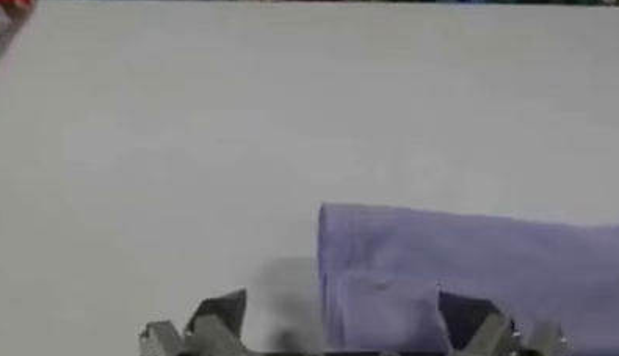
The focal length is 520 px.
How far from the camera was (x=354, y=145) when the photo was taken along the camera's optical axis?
369 mm

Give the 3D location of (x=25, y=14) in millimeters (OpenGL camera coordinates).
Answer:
(-304, 174, -551)

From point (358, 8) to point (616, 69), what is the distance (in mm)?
271

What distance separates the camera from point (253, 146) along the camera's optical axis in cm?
36.5

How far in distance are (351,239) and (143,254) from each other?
11.4 centimetres

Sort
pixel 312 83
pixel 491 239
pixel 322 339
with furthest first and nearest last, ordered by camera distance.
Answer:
pixel 312 83
pixel 491 239
pixel 322 339

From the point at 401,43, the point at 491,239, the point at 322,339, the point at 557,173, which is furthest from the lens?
the point at 401,43

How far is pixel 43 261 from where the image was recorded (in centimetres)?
27.7

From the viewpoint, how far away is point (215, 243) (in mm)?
291

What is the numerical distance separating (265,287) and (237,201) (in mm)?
71

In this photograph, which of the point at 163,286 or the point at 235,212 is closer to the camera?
the point at 163,286

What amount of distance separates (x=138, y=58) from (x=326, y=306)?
0.322 meters

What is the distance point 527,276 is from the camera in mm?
272

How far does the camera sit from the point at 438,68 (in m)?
0.470

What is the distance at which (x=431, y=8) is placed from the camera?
590 millimetres

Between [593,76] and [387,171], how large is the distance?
0.833 feet

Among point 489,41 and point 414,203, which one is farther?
point 489,41

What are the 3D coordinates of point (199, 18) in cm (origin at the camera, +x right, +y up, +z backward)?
(-11.7, 17.1, -55.4)

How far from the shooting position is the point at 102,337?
241 mm

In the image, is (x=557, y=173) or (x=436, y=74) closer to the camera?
(x=557, y=173)

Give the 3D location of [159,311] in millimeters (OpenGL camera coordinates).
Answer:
(-74, -65, -253)

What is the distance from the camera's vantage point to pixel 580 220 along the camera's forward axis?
1.019 ft

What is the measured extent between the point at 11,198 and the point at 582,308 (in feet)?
1.086
